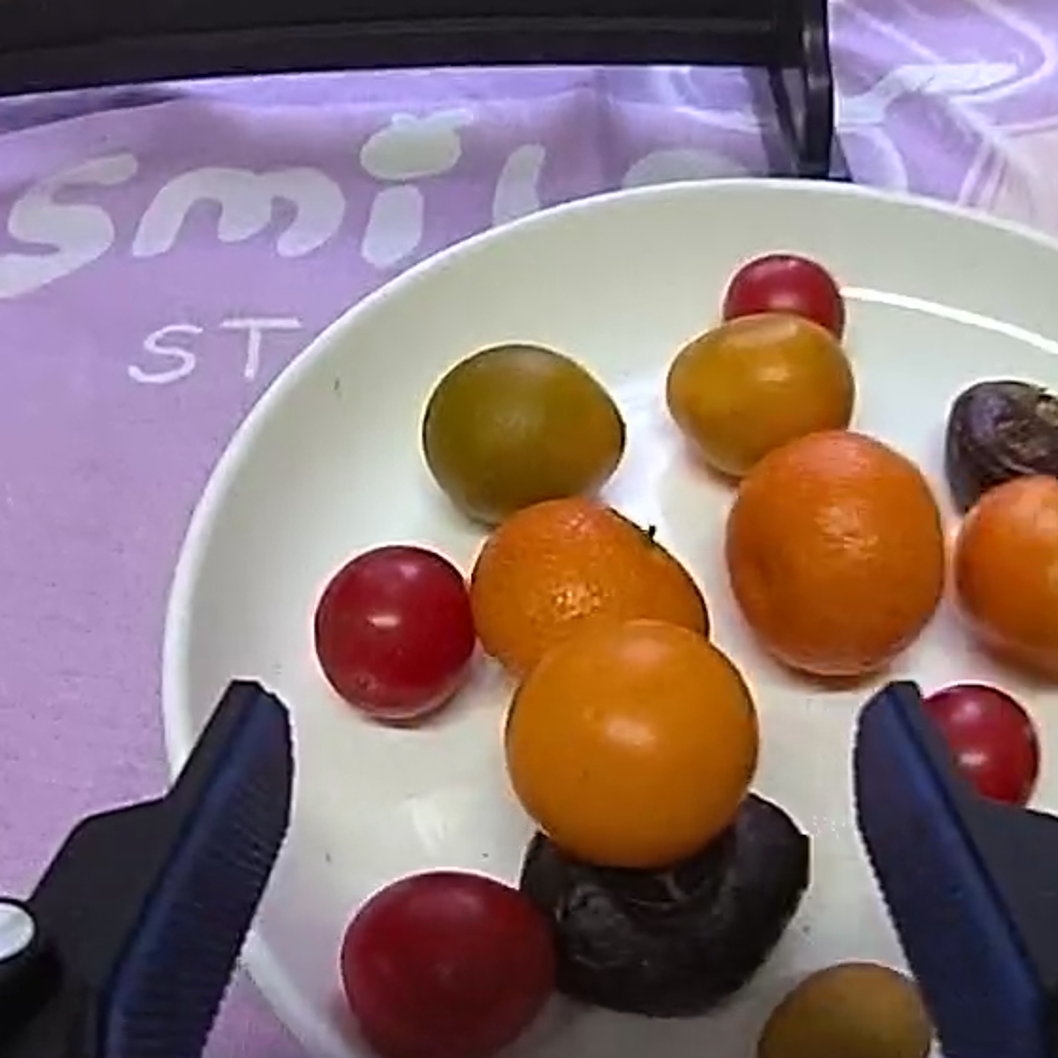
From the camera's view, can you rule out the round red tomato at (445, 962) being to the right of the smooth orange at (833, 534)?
yes

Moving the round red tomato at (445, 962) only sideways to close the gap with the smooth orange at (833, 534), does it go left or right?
right

